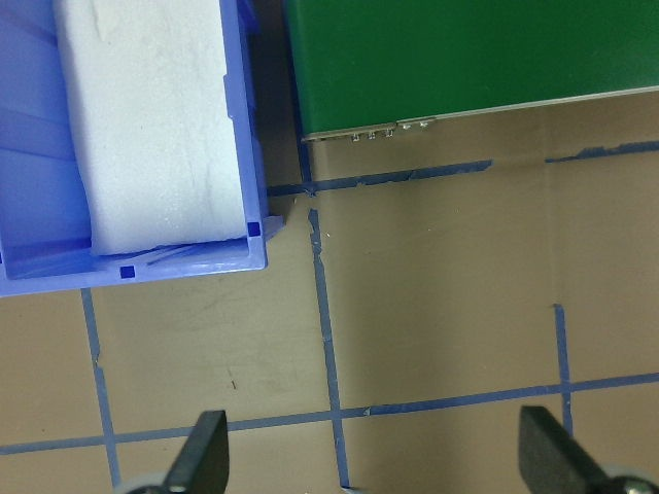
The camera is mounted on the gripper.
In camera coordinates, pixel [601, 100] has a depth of 46.9 cm.
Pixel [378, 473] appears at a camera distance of 50.5 cm.
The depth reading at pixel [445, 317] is 49.0 cm.
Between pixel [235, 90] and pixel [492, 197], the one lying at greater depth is pixel [492, 197].
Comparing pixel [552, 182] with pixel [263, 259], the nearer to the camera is pixel [263, 259].
